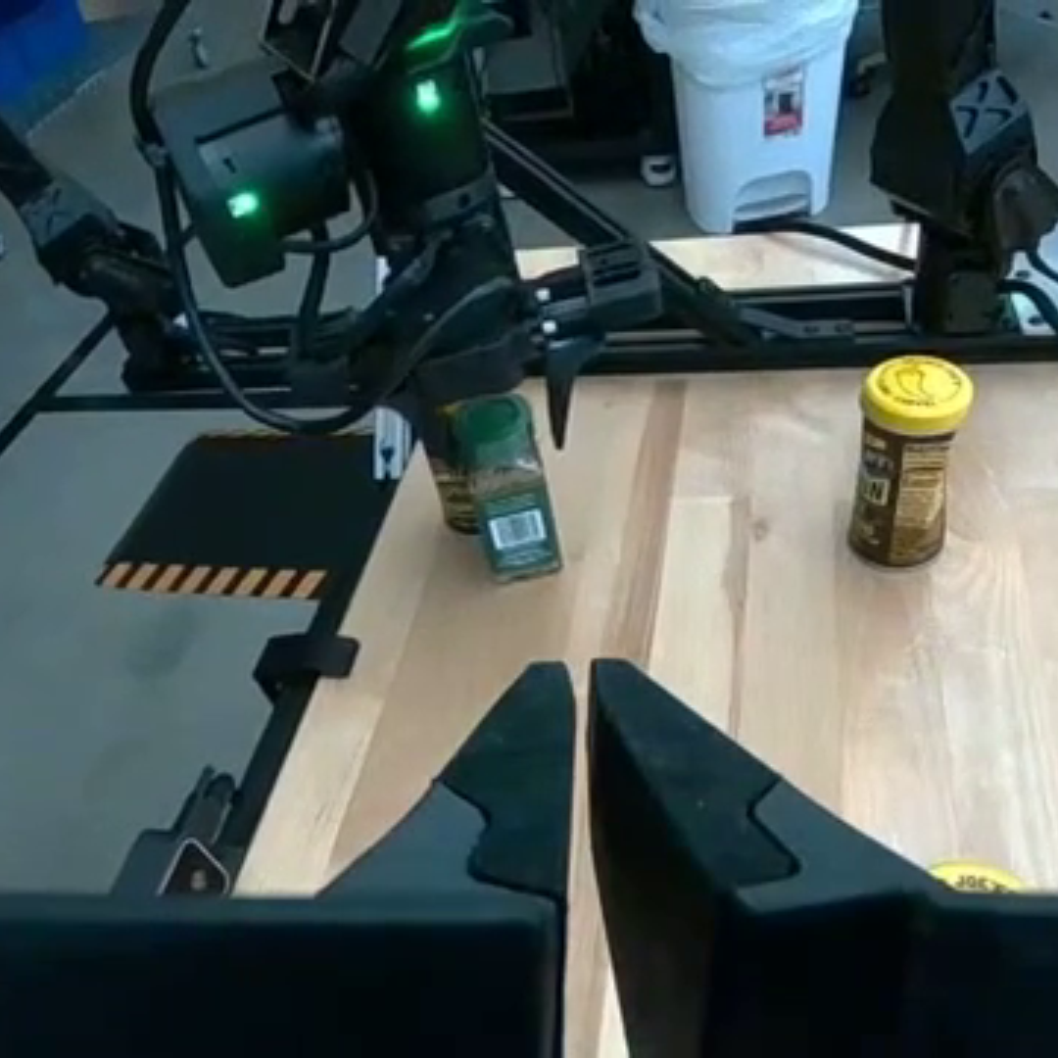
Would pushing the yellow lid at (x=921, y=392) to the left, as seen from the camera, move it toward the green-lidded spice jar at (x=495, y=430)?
yes
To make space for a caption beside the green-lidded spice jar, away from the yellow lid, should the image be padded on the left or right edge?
left
